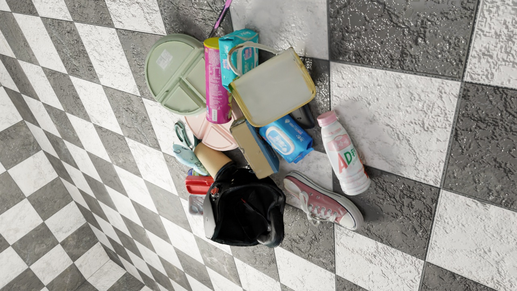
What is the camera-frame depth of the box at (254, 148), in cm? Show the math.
Edges: (237, 119), (271, 174)
Physical size parallel to the image plane ≈ 17.5 cm
Size in the image = √((271 − 237)² + (174 − 119)²) = 65 px
Focal length ≈ 370 px
Distance = focal length × physical size ÷ size in the image = 370 × 17.5 ÷ 65 = 99.6 cm
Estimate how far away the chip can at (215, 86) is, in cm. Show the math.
Edges: (215, 37), (219, 123)
Physical size parallel to the image plane ≈ 21.9 cm
Size in the image = √((219 − 215)² + (123 − 37)²) = 86 px
Distance = focal length × physical size ÷ size in the image = 370 × 21.9 ÷ 86 = 94.2 cm
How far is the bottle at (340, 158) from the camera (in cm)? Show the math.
Edges: (323, 113), (360, 194)
Physical size parallel to the image plane ≈ 20.1 cm
Size in the image = √((360 − 323)² + (194 − 113)²) = 89 px
Distance = focal length × physical size ÷ size in the image = 370 × 20.1 ÷ 89 = 83.6 cm
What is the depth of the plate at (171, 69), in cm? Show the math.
Edges: (176, 33), (176, 114)
Physical size parallel to the image plane ≈ 22.0 cm
Size in the image = 114 − 33 = 81 px
Distance = focal length × physical size ÷ size in the image = 370 × 22.0 ÷ 81 = 100.5 cm
